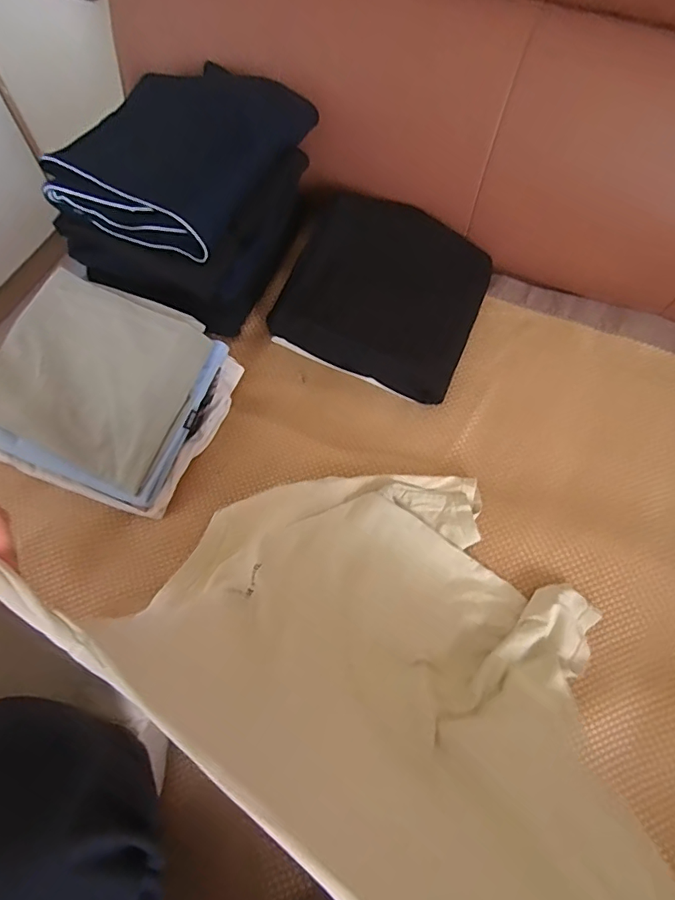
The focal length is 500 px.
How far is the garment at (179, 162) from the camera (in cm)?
64.3
